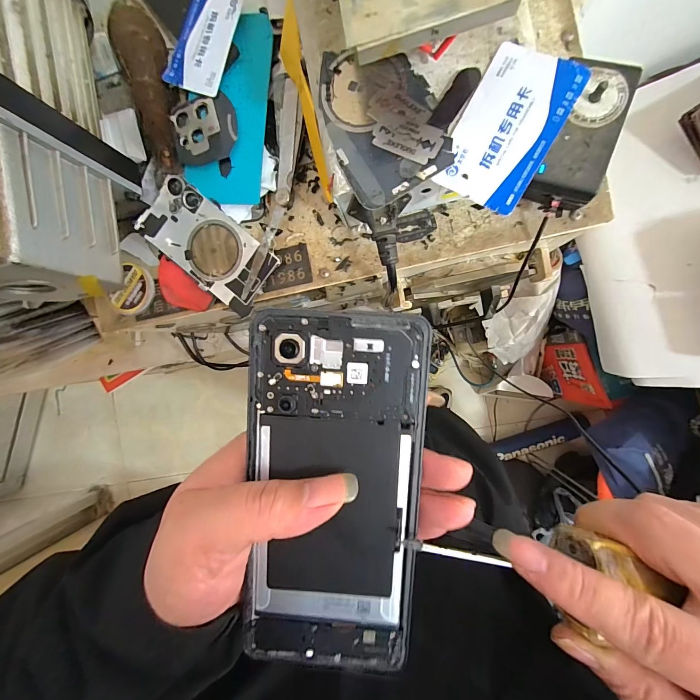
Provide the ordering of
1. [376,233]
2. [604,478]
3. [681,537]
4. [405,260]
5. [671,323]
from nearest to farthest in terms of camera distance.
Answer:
[681,537] < [376,233] < [405,260] < [671,323] < [604,478]

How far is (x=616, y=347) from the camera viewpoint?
0.722 meters

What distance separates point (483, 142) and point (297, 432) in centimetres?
19.4

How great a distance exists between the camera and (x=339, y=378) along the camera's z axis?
5.47 inches

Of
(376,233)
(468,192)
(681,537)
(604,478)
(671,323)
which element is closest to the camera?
(681,537)

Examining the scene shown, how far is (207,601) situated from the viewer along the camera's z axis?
0.426 ft

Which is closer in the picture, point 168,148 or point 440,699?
point 440,699

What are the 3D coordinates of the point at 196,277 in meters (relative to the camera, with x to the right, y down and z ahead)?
(-0.141, -0.068, 0.300)

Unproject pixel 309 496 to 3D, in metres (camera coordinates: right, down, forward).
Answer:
(-0.016, 0.057, 0.131)

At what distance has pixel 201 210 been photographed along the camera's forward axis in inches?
11.65

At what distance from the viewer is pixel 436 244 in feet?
0.895

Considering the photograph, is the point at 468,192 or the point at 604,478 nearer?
the point at 468,192

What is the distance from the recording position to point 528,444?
3.864 ft

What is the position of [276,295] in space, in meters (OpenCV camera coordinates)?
(-0.067, -0.051, 0.297)

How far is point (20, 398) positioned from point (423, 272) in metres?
1.876

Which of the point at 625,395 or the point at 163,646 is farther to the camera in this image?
the point at 625,395

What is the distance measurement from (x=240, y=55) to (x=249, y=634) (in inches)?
15.94

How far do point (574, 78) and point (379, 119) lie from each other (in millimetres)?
109

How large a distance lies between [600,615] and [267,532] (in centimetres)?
12.8

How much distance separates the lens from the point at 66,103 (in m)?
0.228

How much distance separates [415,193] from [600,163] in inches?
4.90

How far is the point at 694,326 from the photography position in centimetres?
61.2

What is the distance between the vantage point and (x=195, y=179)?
0.951 ft
